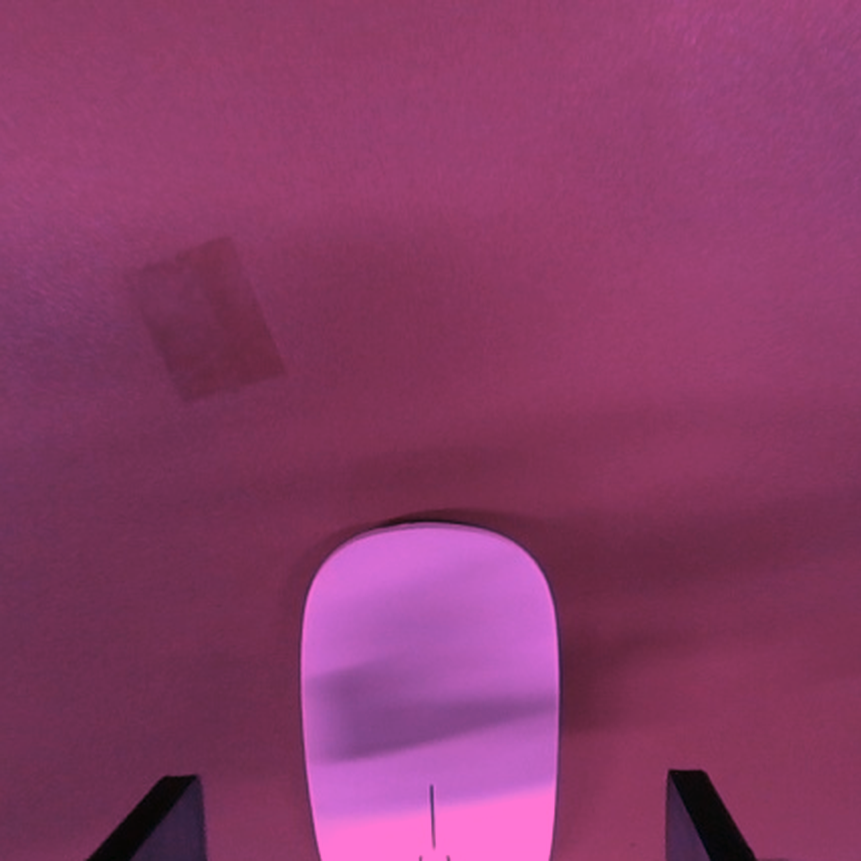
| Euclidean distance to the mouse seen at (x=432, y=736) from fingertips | 2.3 cm. |
